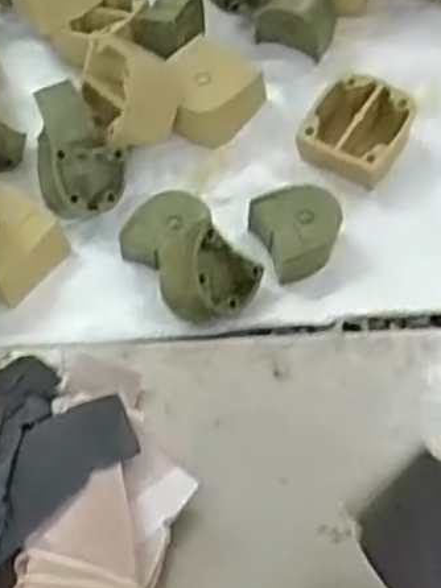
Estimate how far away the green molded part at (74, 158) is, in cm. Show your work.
Edges: (70, 81), (77, 219)
Physical size ≈ 7.8 cm
Size in the image = √((77 − 70)² + (219 − 81)²) = 138 px
Focal length ≈ 780 px
Distance = focal length × physical size / size in the image = 780 × 7.8 / 138 = 44.1 cm
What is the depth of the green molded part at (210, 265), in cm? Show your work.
Edges: (165, 243), (240, 310)
Physical size ≈ 5.1 cm
Size in the image = √((240 − 165)² + (310 − 243)²) = 101 px
Distance = focal length × physical size / size in the image = 780 × 5.1 / 101 = 39.4 cm
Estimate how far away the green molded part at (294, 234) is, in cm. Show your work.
Edges: (294, 185), (294, 282)
Physical size ≈ 5.2 cm
Size in the image = 282 − 185 = 97 px
Distance = focal length × physical size / size in the image = 780 × 5.2 / 97 = 41.8 cm
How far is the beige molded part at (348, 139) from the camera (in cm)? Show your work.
Edges: (378, 79), (335, 174)
Physical size ≈ 6.0 cm
Size in the image = √((378 − 335)² + (174 − 79)²) = 104 px
Distance = focal length × physical size / size in the image = 780 × 6.0 / 104 = 45.0 cm
